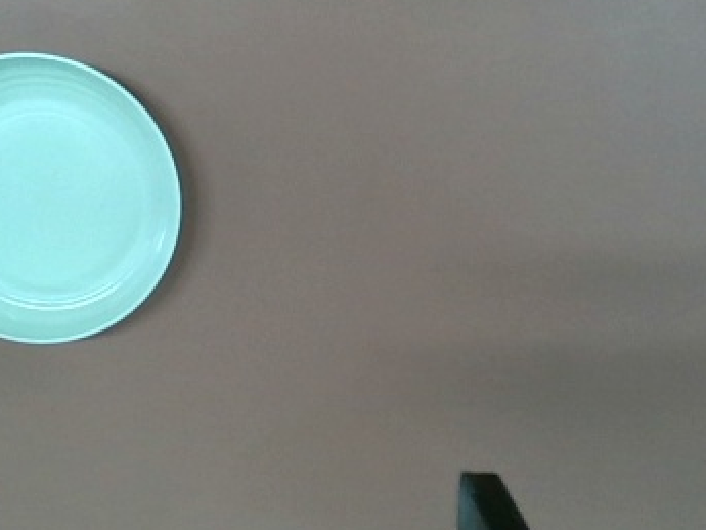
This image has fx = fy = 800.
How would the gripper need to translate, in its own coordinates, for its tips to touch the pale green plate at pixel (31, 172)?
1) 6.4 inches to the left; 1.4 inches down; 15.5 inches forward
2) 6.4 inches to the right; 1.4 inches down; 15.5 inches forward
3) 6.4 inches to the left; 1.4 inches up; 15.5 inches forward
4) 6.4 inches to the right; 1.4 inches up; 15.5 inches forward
3) 6.4 inches to the left; 1.4 inches up; 15.5 inches forward

